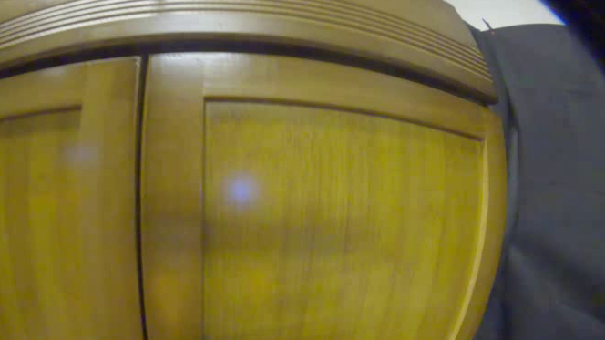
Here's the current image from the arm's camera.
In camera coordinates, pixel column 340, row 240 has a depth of 0.161 m.
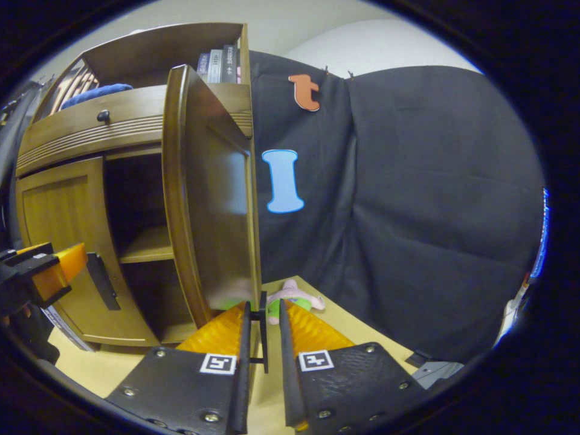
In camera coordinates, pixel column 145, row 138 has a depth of 0.230 m.
